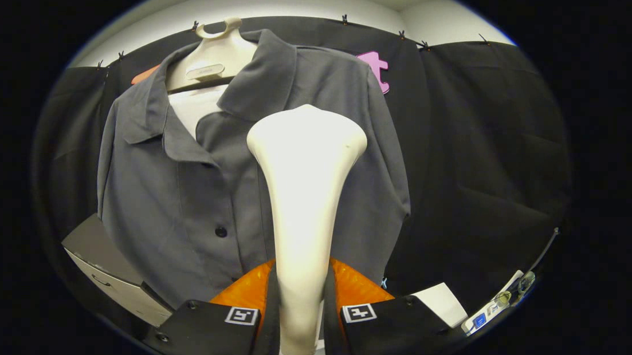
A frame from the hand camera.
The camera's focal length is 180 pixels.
1. Which is at less depth: the white flared garment steamer @ (305, 158) or the spot at (341, 62)?
[A] the white flared garment steamer @ (305, 158)
[B] the spot at (341, 62)
[A] the white flared garment steamer @ (305, 158)
2. Say the depth of the spot at (147, 203).
[A] 3 inches
[B] 7 inches
[C] 28 inches
[D] 14 inches
[B] 7 inches
3. Depth check: is the spot at (287, 213) in front of the spot at (224, 74) from the camera's point of view?
[A] Yes
[B] No
[A] Yes
4. Camera-to-spot at (368, 205) range?
[A] 5 inches
[B] 7 inches
[B] 7 inches
5. What's the z-distance of the spot at (276, 138) from the camera?
[A] 7 inches
[B] 5 inches
[B] 5 inches
6. Estimate the camera's range to the spot at (311, 230). No need to be exact.
4 inches
7. If you stretched a string from the white flared garment steamer @ (305, 158) straight to the spot at (276, 138), how long would it be? No need to be exact.
1 inch
